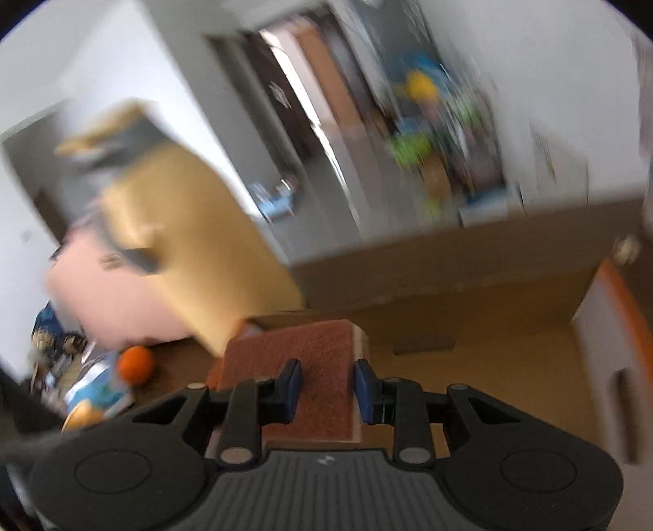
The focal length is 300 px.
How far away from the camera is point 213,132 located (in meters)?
2.15

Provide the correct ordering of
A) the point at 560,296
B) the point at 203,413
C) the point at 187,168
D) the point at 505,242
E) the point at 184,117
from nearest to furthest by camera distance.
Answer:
the point at 203,413 < the point at 560,296 < the point at 187,168 < the point at 505,242 < the point at 184,117

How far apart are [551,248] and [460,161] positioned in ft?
5.31

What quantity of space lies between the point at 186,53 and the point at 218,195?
279.9 cm

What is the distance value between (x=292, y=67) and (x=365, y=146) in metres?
1.83

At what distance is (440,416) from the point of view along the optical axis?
0.279 feet

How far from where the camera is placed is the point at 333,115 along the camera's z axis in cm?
396.2

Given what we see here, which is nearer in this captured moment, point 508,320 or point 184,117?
point 508,320

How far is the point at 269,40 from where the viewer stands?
121.82 inches

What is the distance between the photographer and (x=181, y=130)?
2.10 meters

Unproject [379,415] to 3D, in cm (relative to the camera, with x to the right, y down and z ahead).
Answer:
(1.7, 3.9, 9.2)

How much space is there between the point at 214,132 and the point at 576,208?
259.6 centimetres

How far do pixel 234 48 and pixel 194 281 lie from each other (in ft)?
12.66

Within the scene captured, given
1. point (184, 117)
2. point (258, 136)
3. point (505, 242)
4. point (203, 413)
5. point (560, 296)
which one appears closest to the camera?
point (203, 413)

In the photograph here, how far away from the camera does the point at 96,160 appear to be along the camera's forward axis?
189 millimetres

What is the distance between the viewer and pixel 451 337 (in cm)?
24.3

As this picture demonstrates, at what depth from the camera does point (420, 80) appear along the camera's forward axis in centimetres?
171.9

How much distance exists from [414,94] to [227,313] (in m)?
2.30

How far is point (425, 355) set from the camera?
0.25 metres

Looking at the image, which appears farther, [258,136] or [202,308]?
[258,136]

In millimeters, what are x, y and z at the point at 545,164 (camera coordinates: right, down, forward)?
(851, -511, 880)

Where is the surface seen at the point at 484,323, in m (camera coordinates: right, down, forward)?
(0.128, 0.023, 0.224)
